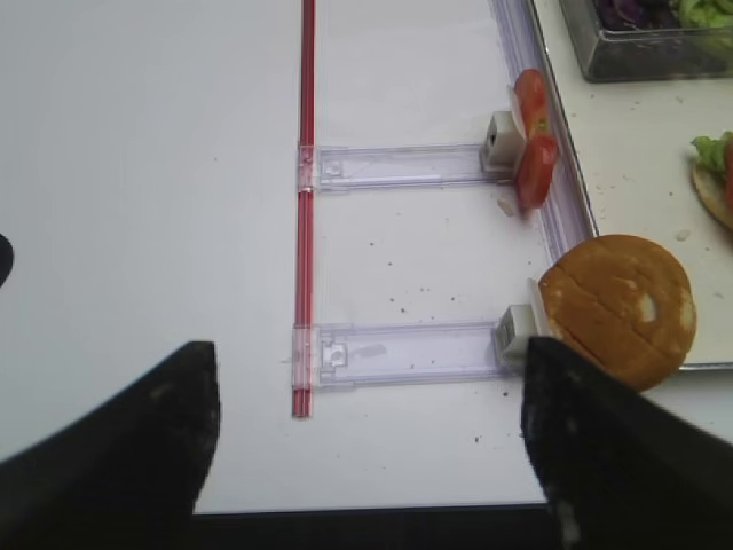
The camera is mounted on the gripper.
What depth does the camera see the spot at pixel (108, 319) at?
352 mm
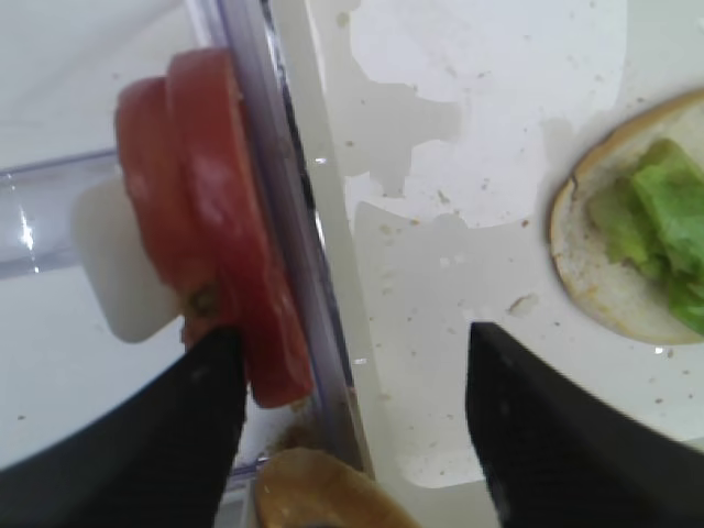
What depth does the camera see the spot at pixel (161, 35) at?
154 mm
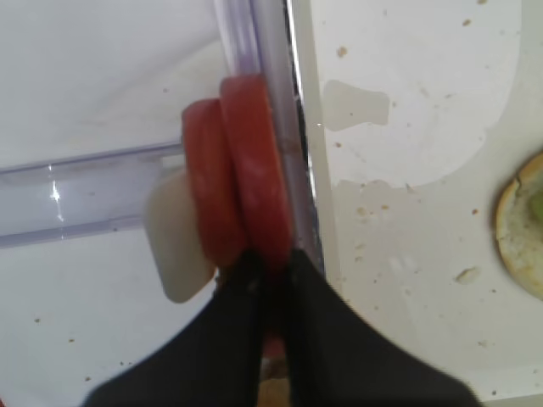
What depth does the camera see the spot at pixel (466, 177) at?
171 mm
